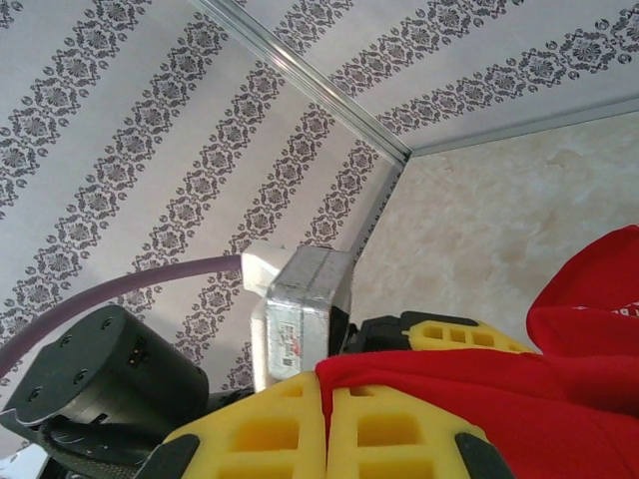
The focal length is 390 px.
Please estimate how far the point at (x=411, y=251) lies from the point at (x=475, y=34).
1. 341 mm
2. 779 mm
3. 516 mm
1. 341 mm
For the point at (x=119, y=101) and the point at (x=356, y=90), whose distance to the camera is larger?
1. the point at (x=119, y=101)
2. the point at (x=356, y=90)
2. the point at (x=356, y=90)
What is the distance between the camera and the point at (x=475, y=34)?
1. 909 mm
2. 536 mm
2. 536 mm
Tell me the distance from the viewpoint to the point at (x=411, y=251).
1. 100 mm
2. 360 mm
3. 684 mm
4. 189 mm
3. 684 mm
distance from camera to the point at (x=549, y=117)?
1. 595 mm
2. 1119 mm
1. 595 mm
Compute the depth difference, the point at (x=290, y=157) minus the point at (x=504, y=317).
1. 684 mm
2. 1333 mm
3. 352 mm
3. 352 mm
